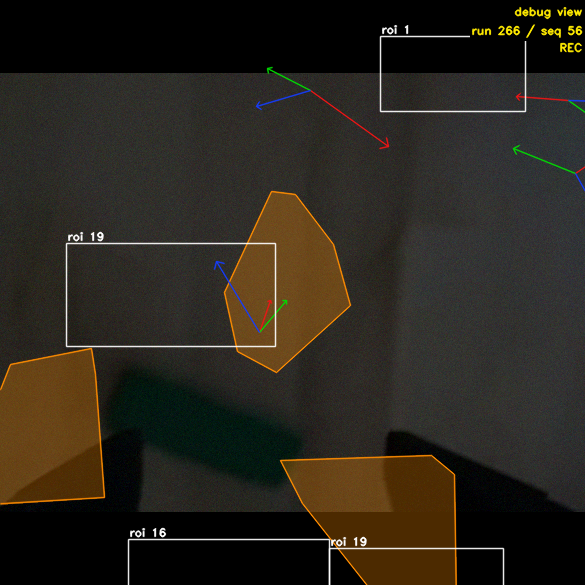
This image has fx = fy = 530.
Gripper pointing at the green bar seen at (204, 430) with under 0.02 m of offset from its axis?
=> no
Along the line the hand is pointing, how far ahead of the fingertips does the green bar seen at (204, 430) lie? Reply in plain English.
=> In the gripper's forward direction, the gap from the tips to the green bar seen at (204, 430) measures 0.088 m.
